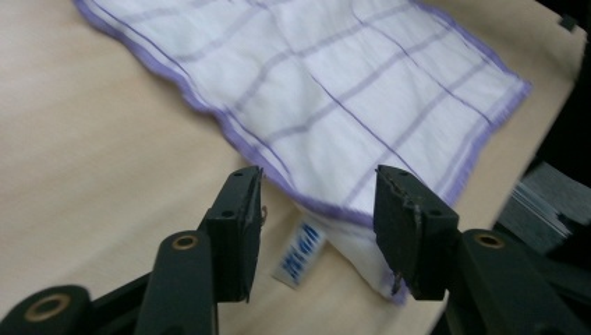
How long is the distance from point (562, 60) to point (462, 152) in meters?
0.234

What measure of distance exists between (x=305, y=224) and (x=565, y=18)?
0.463 metres

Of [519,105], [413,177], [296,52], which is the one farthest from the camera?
[519,105]

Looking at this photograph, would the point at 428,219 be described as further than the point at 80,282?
No

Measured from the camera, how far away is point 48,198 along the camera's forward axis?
111mm

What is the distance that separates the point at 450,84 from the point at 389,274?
17.9cm

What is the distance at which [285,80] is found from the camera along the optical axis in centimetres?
18.9

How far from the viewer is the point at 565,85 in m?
0.287

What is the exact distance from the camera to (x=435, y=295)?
7.5 cm

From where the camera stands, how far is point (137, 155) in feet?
0.432

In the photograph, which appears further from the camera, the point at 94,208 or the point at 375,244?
the point at 375,244

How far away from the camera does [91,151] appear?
5.00 inches

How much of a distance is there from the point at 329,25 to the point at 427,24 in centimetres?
11.6

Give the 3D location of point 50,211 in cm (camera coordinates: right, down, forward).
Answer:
(-8.9, 1.6, 10.9)

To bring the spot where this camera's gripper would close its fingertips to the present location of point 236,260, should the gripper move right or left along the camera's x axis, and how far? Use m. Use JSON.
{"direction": "left", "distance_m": 0.024}

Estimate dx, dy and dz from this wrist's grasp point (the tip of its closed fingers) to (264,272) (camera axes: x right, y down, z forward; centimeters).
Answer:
(-2.2, 3.5, 0.5)

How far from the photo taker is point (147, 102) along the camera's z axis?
150 millimetres

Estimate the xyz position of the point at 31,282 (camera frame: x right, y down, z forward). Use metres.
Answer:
(-0.084, 0.037, 0.095)

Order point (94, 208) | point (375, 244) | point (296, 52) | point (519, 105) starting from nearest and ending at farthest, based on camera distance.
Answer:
1. point (94, 208)
2. point (375, 244)
3. point (296, 52)
4. point (519, 105)

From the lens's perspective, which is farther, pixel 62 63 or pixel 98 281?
pixel 62 63

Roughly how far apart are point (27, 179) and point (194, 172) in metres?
0.061

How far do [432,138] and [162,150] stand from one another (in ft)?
0.528

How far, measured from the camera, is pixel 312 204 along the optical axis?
138 millimetres

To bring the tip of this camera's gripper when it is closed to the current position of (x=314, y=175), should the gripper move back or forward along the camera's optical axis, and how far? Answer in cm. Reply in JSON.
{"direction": "forward", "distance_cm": 3.9}

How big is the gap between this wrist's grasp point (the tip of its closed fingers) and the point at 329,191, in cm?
3.6

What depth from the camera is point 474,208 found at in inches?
6.68

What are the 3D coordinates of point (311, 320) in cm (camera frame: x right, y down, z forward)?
(0.7, 5.7, 11.2)
